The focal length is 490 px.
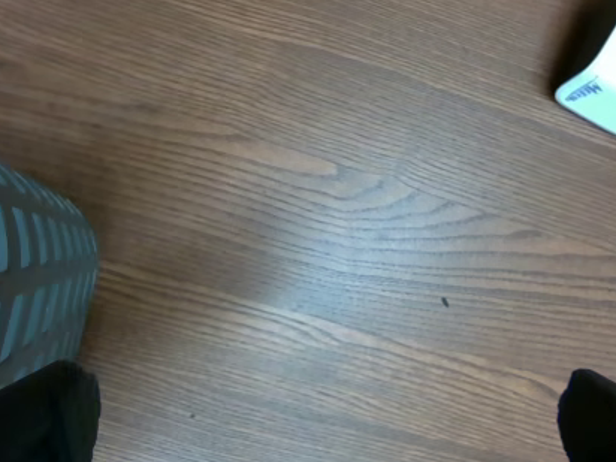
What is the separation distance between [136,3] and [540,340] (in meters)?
0.43

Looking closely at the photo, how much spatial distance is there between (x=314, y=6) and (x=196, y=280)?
9.49 inches

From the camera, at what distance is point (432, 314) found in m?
0.40

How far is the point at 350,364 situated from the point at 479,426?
12.5 cm

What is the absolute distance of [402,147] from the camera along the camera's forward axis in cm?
40.2

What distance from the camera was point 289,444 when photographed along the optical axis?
389 millimetres

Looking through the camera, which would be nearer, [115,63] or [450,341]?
[115,63]

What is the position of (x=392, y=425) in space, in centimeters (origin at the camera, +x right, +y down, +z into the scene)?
(7.0, 15.9, 39.9)

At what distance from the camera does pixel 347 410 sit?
0.40m

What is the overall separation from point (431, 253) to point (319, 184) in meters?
0.11

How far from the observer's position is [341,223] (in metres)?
0.40

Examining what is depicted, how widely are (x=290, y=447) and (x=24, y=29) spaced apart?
38.3 centimetres

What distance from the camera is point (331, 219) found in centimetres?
39.4

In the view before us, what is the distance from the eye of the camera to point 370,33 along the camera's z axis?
0.40 meters

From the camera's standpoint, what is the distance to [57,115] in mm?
370

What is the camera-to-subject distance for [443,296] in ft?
1.33

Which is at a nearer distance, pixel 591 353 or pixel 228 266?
pixel 228 266

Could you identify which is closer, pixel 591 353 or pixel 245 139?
pixel 245 139

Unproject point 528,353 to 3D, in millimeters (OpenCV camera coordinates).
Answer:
(191, 106, 414)

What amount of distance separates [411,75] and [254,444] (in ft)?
1.07

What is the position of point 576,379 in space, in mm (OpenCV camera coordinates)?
(52, 29, 92)
